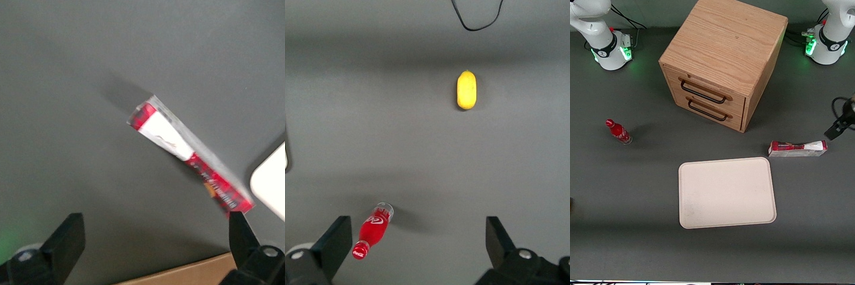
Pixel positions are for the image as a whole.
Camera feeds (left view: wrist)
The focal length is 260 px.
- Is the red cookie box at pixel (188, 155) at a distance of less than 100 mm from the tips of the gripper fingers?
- nope
